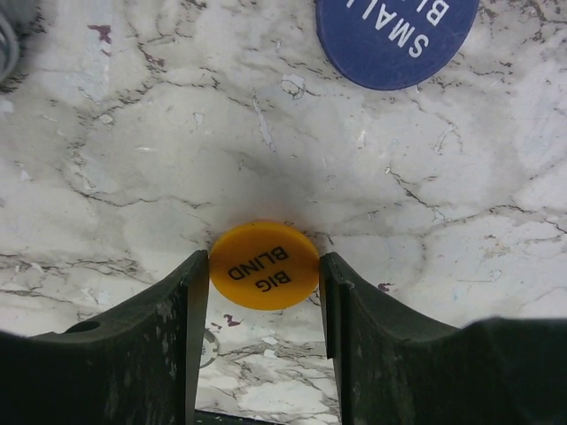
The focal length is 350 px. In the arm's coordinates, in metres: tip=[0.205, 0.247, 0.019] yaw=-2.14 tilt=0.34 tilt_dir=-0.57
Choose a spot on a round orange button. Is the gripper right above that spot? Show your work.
Round orange button: pixel (262, 261)
Where the gripper would land: (272, 260)
Offset right in the picture ≈ -0.003 m
Offset up in the picture ≈ 0.001 m
Picture right, in the arm's axes = (cos(yaw), sin(yaw)) = (cos(-2.14), sin(-2.14)) = (-0.539, -0.842)
Picture up, in the arm's axes = (-sin(yaw), cos(yaw)) = (0.842, -0.539)
Move = offset right * picture right + offset up * picture up = -0.003 * (-0.539, -0.842) + 0.001 * (0.842, -0.539) = (0.002, 0.002) m
Target = tip + move = (0.205, 0.247) + (0.002, 0.002) = (0.207, 0.249) m
Length of the move = sqrt(0.002^2 + 0.002^2) = 0.003 m
Lined up (within 0.02 m)? 0.003 < 0.02, so yes
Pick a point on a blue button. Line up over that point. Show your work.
Blue button: pixel (386, 44)
Where the gripper would land: (272, 260)
Offset right in the picture ≈ 0.038 m
Offset up in the picture ≈ 0.083 m
Picture right, in the arm's axes = (cos(yaw), sin(yaw)) = (cos(-2.14), sin(-2.14)) = (-0.539, -0.842)
Picture up, in the arm's axes = (-sin(yaw), cos(yaw)) = (0.842, -0.539)
Move = offset right * picture right + offset up * picture up = 0.038 * (-0.539, -0.842) + 0.083 * (0.842, -0.539) = (0.049, -0.077) m
Target = tip + move = (0.205, 0.247) + (0.049, -0.077) = (0.254, 0.170) m
Length of the move = sqrt(0.049^2 + (-0.077)^2) = 0.091 m
Lined up before the move (within 0.02 m)? 0.091 >= 0.02, so no
